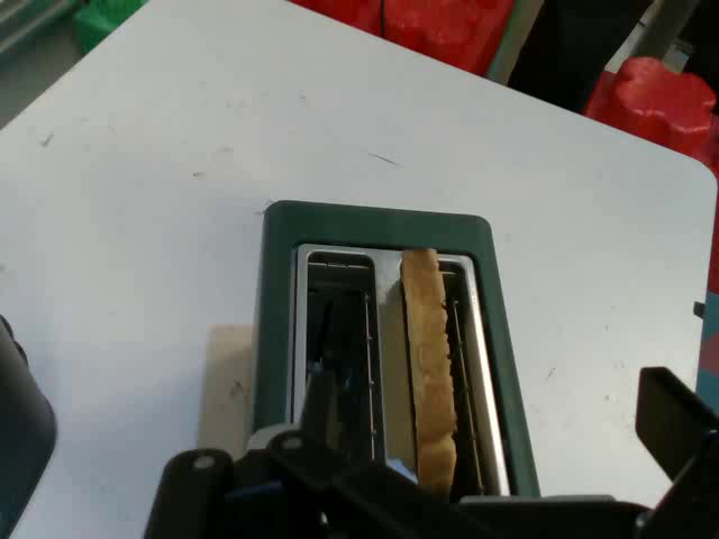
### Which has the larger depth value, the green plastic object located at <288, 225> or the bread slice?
The green plastic object

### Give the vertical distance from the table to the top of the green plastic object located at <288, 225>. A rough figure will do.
164 millimeters

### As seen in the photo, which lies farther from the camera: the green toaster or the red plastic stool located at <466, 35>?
The red plastic stool

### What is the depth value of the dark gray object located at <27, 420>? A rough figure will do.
389 millimeters

